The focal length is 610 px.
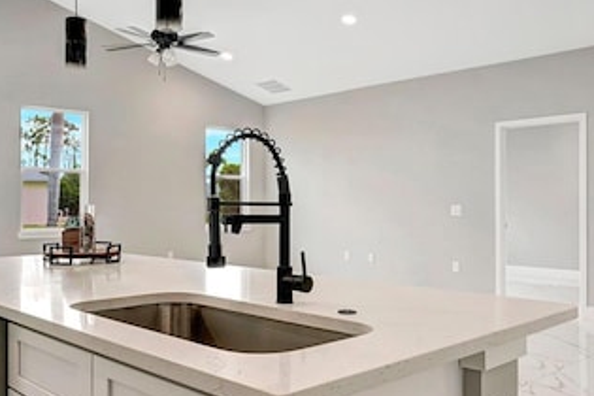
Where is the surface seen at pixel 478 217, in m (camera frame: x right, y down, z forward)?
(2.01, 0.25, 7.10)

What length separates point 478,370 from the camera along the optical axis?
4.16 feet

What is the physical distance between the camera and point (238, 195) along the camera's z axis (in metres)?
9.36

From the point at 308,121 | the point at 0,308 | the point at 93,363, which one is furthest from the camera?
the point at 308,121

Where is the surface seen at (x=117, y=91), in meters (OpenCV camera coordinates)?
(-2.26, -1.32, 7.58)

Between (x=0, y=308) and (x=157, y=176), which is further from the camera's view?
(x=157, y=176)

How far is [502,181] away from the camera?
6.98m

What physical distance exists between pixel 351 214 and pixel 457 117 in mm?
1833

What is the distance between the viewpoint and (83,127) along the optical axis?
7.29m

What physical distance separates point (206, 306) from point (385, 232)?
6324mm

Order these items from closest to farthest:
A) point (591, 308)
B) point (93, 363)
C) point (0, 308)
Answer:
1. point (93, 363)
2. point (0, 308)
3. point (591, 308)

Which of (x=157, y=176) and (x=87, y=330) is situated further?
(x=157, y=176)

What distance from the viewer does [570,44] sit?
252 inches

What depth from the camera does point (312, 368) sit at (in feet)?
3.01

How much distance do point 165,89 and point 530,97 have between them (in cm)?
439

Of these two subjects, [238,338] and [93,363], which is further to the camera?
[238,338]

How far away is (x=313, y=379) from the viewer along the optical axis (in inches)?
33.7

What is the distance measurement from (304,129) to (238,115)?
99 centimetres

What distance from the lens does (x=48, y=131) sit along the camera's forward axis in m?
7.00

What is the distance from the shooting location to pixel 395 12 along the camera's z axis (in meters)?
6.16

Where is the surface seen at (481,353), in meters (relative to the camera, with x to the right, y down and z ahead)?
(0.38, 0.32, 1.27)

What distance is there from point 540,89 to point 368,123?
2115 millimetres

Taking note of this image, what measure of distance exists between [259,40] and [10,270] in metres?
5.48
